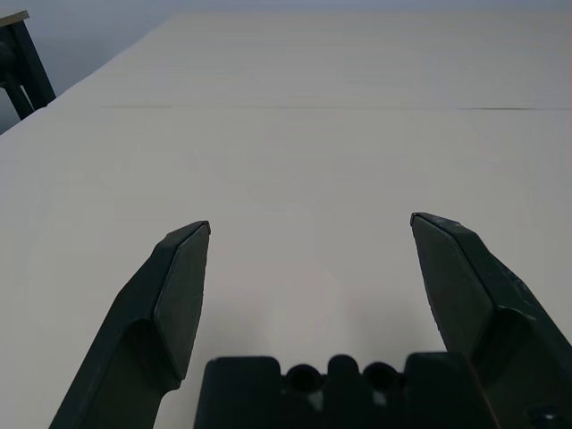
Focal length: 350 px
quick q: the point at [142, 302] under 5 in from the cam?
yes
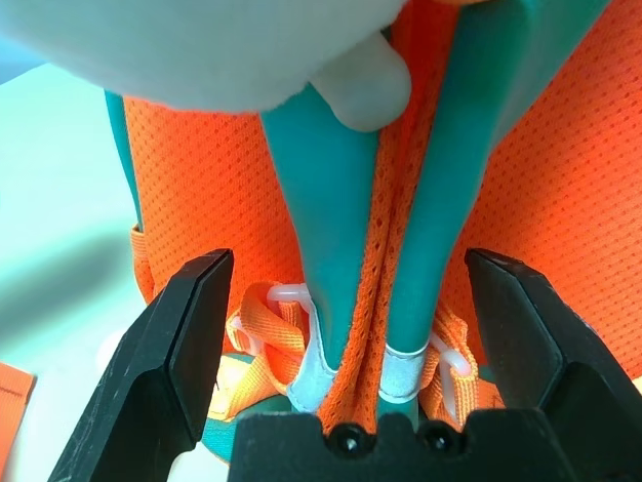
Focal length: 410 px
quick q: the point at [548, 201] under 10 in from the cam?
yes
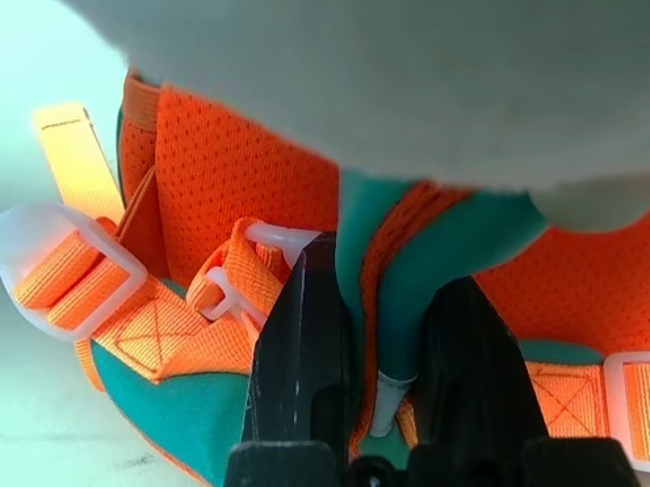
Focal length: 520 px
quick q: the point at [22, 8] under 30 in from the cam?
yes
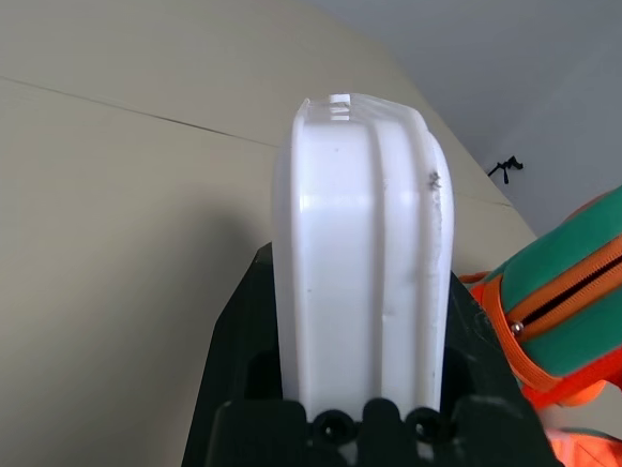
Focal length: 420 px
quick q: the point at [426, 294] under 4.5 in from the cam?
yes
